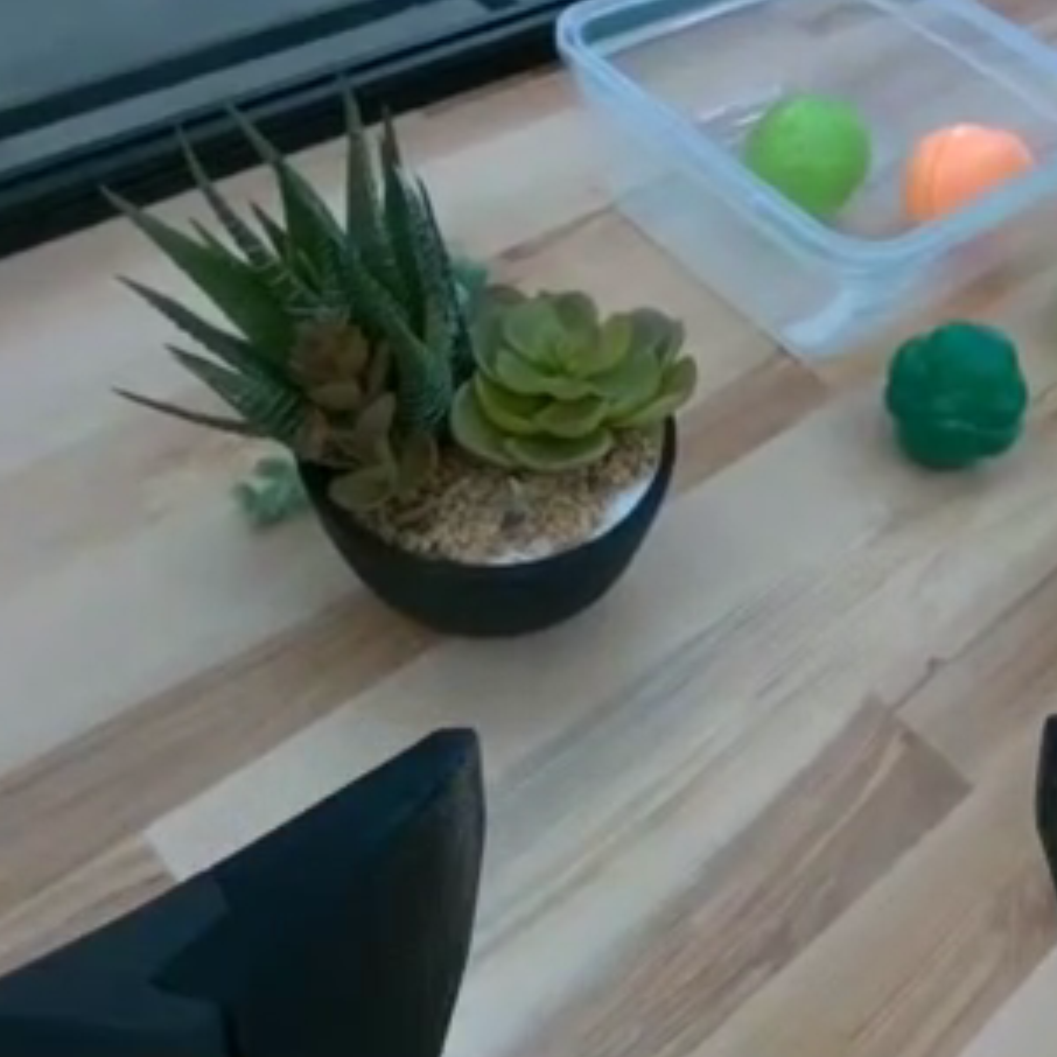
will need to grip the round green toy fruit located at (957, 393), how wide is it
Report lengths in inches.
approximately 1.7 in
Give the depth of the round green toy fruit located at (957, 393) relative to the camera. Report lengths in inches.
approximately 14.5 in
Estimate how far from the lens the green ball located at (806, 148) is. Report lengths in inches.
approximately 17.1 in
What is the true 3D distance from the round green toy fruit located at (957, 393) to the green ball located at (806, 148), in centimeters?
approximately 13.0 cm
